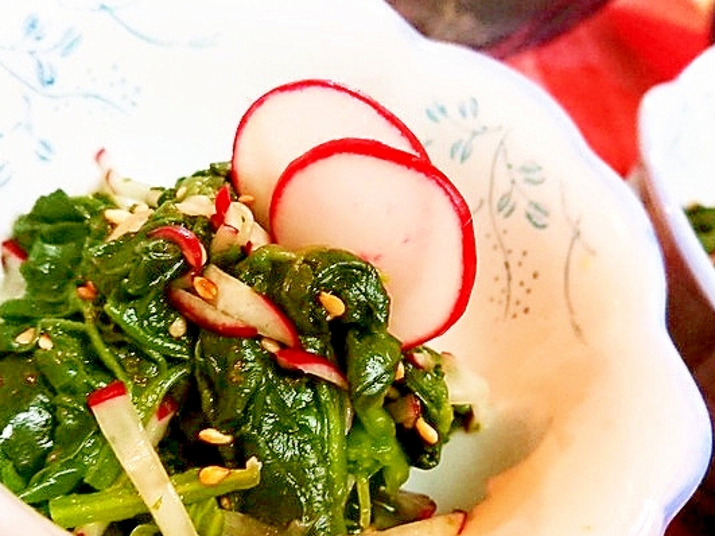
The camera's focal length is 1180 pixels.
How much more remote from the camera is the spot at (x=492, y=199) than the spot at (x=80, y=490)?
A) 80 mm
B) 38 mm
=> B) 38 mm
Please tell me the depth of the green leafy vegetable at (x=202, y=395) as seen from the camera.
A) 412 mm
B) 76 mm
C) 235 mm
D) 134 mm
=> D) 134 mm
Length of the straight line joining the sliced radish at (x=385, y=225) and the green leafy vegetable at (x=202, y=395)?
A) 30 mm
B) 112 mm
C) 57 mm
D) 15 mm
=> A) 30 mm
